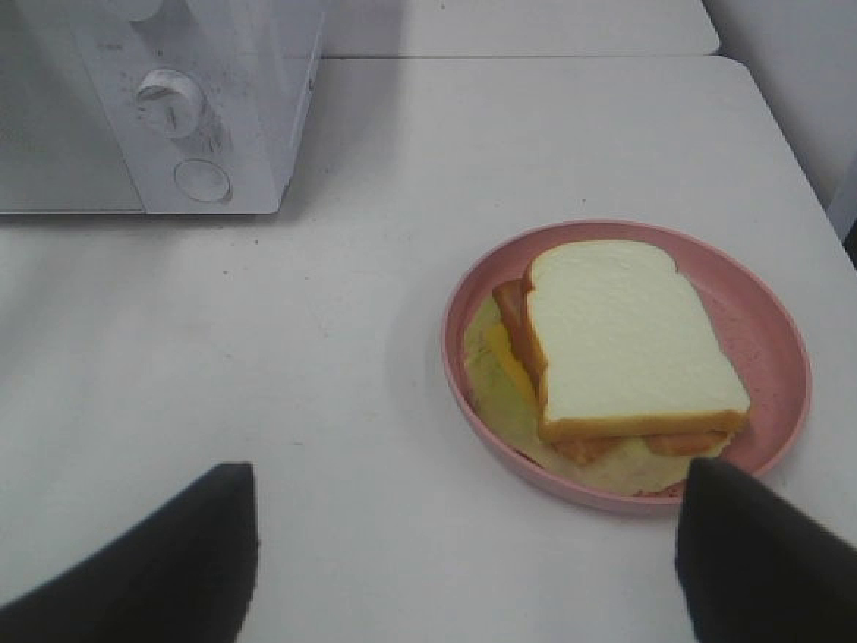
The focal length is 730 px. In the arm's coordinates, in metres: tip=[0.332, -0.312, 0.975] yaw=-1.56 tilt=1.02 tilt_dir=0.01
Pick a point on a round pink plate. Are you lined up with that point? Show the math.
Round pink plate: pixel (768, 340)
Spot straight below the gripper: below the image
Gap right in the image: about 0.190 m
Gap up in the image: about 0.212 m
Image right, in the arm's axes = (cos(yaw), sin(yaw)) = (cos(-1.56), sin(-1.56)) = (0.011, -1.000)
Image up, in the arm's axes = (-sin(yaw), cos(yaw)) = (1.000, 0.011)
Move = gap right * image right + gap up * image up = 0.190 * (0.011, -1.000) + 0.212 * (1.000, 0.011) = (0.214, -0.188) m
Goal = tip + move = (0.332, -0.312) + (0.214, -0.188) = (0.546, -0.500) m
Length of the move = sqrt(0.214^2 + (-0.188)^2) = 0.285 m
Lined up (within 0.02 m)? 0.285 >= 0.02, so no
